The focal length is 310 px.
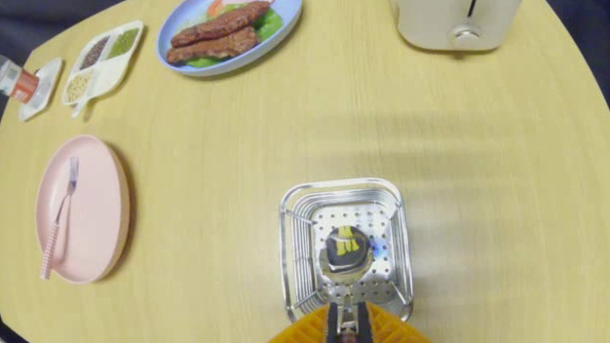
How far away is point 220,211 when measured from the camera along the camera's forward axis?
30.3 centimetres

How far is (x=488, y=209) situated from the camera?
25.5 centimetres

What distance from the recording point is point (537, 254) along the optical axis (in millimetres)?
229

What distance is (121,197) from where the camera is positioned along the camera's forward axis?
300mm

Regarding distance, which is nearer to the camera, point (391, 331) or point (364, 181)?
point (391, 331)

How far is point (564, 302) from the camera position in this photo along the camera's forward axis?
7.96 inches

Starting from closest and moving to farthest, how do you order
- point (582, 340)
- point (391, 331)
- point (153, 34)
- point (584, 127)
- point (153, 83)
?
point (391, 331) → point (582, 340) → point (584, 127) → point (153, 83) → point (153, 34)

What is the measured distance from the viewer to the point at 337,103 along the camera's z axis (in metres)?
0.318

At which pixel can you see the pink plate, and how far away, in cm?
(96, 204), 33.4 cm

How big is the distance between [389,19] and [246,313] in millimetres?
408

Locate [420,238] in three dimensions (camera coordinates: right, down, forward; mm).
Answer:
(101, 68, 259)

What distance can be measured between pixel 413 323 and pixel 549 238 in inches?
6.42

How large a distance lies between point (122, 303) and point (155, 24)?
18.72 inches

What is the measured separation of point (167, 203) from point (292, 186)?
0.472 ft

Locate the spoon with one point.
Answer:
(349, 250)

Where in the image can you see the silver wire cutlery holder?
(294,254)

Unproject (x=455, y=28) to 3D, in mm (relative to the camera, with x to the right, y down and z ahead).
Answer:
(144, -166, 256)

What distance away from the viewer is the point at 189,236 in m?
0.302

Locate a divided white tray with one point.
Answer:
(103, 62)

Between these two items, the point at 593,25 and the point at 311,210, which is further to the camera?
the point at 593,25

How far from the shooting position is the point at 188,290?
0.283 meters

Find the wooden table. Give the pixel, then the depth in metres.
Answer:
[501, 164], 0.265 metres

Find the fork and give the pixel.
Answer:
(56, 227)
